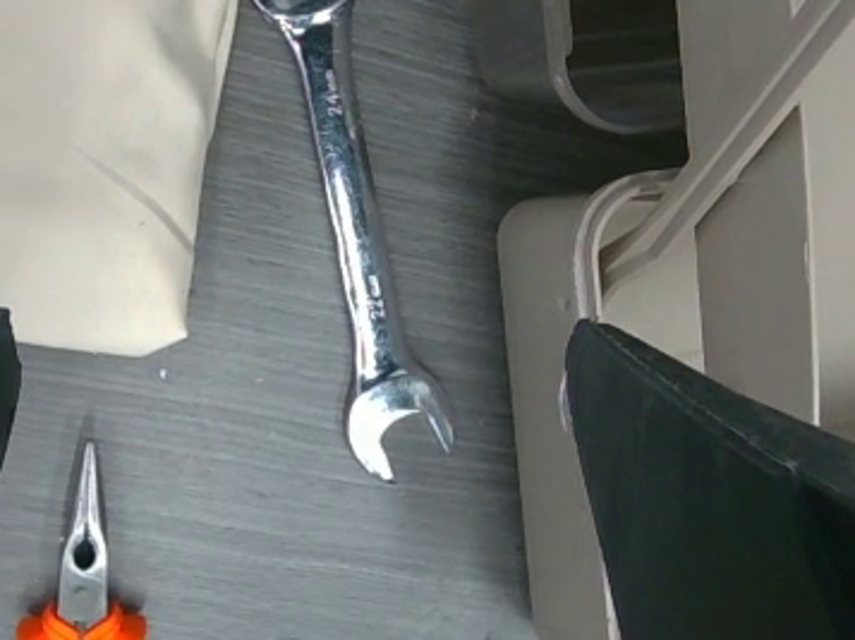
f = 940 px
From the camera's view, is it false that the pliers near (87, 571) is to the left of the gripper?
no
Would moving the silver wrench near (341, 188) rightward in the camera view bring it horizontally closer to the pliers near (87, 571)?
no
